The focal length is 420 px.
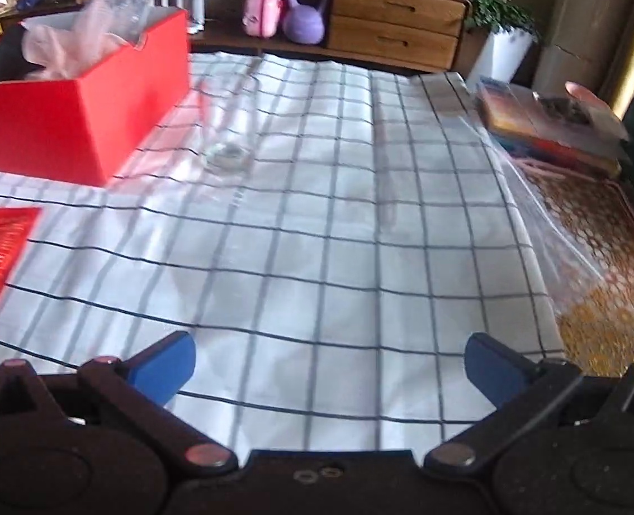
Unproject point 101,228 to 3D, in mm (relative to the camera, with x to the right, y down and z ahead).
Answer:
(-170, -21, 298)

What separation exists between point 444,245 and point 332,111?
222 millimetres

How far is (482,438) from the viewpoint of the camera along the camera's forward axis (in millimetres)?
61

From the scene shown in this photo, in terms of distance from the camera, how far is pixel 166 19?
364 millimetres

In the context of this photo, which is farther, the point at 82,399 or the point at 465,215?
the point at 465,215

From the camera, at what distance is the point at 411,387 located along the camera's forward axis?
0.23m

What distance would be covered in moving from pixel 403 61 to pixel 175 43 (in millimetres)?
1315

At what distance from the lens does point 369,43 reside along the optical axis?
145.4 centimetres

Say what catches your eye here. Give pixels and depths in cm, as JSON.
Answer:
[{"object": "box", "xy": [57, 109], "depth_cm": 27.3}]

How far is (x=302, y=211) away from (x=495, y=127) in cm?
25.1

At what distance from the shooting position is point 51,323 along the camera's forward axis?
236 mm

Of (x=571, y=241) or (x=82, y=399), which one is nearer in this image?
(x=82, y=399)

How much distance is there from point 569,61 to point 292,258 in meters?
1.63

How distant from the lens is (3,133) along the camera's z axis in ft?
0.97

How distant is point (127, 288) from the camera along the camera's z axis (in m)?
0.26

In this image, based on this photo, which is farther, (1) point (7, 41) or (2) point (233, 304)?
(1) point (7, 41)

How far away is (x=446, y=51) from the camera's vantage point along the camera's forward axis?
56.25 inches

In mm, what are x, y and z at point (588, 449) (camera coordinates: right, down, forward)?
(42, 31, 50)
